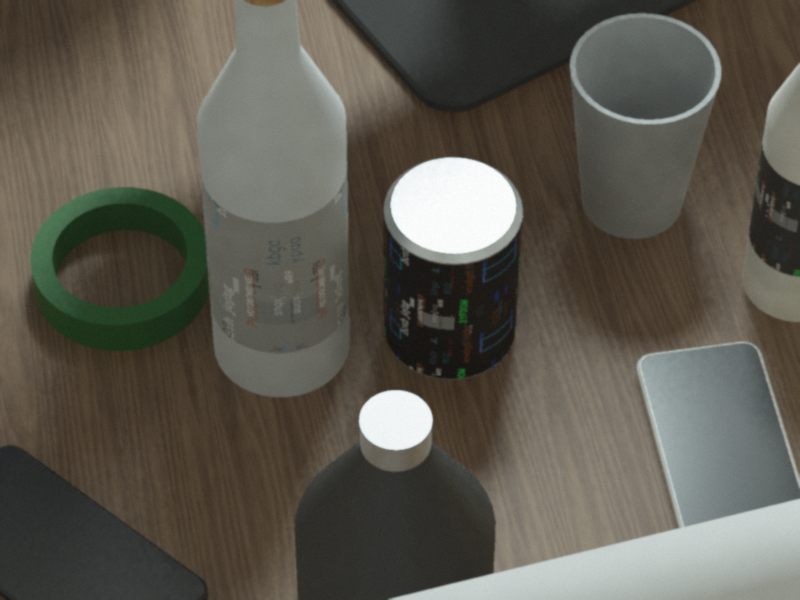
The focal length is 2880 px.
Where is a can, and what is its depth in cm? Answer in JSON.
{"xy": [451, 267], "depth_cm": 151.3}
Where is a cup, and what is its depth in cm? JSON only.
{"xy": [643, 85], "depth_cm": 164.8}
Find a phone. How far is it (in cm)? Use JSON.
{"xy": [717, 431], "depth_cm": 156.4}
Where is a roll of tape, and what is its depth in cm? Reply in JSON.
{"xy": [129, 320], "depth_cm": 159.0}
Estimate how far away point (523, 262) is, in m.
1.648
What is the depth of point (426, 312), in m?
1.547
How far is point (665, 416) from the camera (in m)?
1.570
